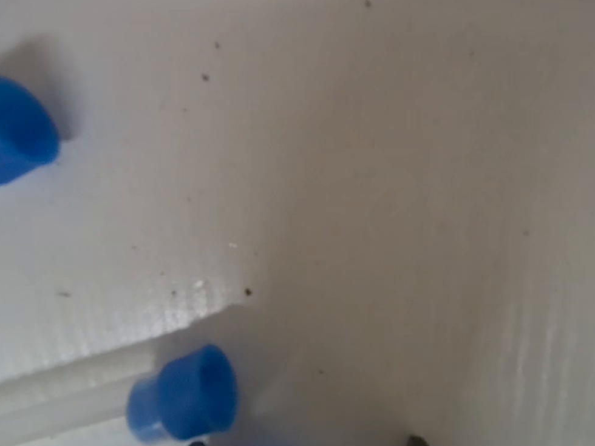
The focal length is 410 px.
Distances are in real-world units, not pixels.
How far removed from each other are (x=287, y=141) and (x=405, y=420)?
68 mm

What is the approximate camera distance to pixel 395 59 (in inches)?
3.07

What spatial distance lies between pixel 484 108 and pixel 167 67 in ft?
0.202

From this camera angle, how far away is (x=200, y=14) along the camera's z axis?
0.077m

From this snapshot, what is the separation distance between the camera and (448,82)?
0.258 ft

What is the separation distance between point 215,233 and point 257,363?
0.101 ft

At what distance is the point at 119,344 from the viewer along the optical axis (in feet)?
0.315

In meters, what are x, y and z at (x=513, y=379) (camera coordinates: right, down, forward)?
(0.049, 0.034, 0.093)

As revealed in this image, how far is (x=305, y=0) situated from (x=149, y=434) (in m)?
0.090

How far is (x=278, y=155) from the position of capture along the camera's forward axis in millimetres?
84

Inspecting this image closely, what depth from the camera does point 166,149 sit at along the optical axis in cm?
8.4

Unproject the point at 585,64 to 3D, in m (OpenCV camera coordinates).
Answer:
(0.053, -0.027, 0.076)

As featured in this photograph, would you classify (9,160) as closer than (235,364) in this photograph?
Yes

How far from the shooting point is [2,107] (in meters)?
0.070

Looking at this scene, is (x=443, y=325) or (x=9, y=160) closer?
(x=9, y=160)

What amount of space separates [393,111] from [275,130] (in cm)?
2.3

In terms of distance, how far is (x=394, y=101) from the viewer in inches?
3.15

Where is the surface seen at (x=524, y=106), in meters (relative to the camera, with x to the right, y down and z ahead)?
(0.043, -0.021, 0.079)

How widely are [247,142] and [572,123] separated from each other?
0.063 meters

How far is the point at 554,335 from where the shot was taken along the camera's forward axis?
0.090 metres
